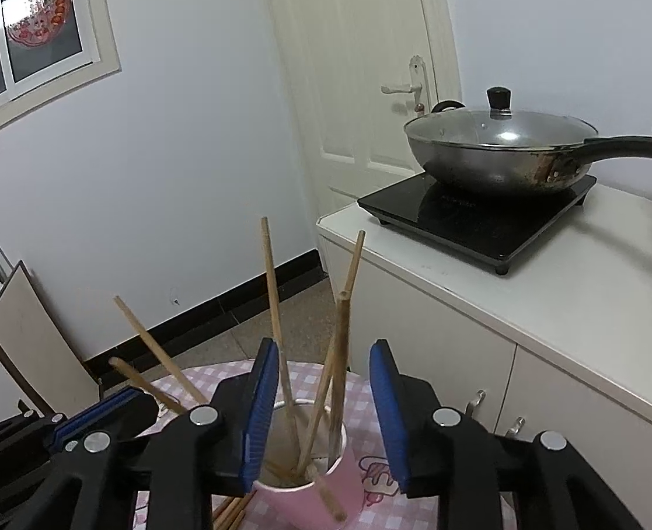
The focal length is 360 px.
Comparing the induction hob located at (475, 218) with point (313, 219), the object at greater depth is point (313, 219).
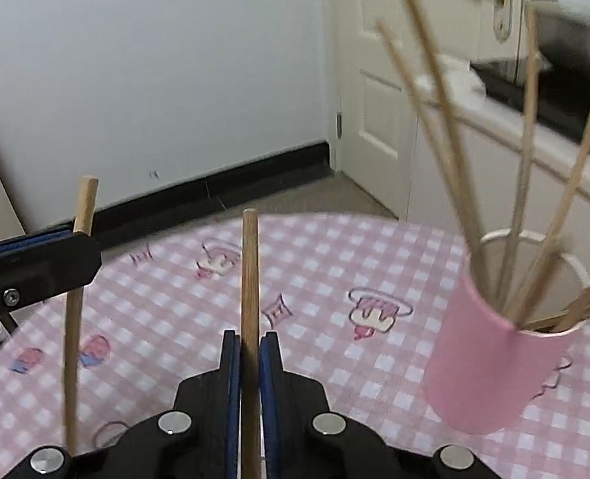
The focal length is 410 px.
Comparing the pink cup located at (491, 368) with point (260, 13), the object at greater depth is point (260, 13).
